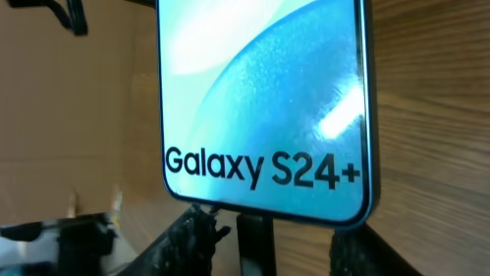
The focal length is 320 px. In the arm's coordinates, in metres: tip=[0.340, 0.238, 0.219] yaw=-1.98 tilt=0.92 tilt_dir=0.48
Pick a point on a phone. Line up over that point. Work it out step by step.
Phone: at (267, 93)
Spot straight below the gripper: (276, 223)
Offset right in the picture ≈ 0.006 m (measured in the arm's xy plane; from this camera angle, the point appears left of the landing spot)
Offset up in the picture ≈ 0.037 m
Picture right, in the arm's axes = (cos(yaw), sin(yaw)) = (cos(-1.98), sin(-1.98)) = (-0.398, -0.917)
Picture up, in the arm's axes = (-sin(yaw), cos(yaw)) = (0.917, -0.398)
Move = offset right × picture right + offset up × picture up = 0.006 × (-0.398, -0.917) + 0.037 × (0.917, -0.398) = (0.032, -0.020) m
Goal = tip + move = (0.340, 0.238) + (0.032, -0.020) = (0.372, 0.218) m
Distance to move = √(0.032² + (-0.020)²) = 0.038 m
Lined up before moving (within 0.02 m)? 0.038 ≥ 0.02, so no
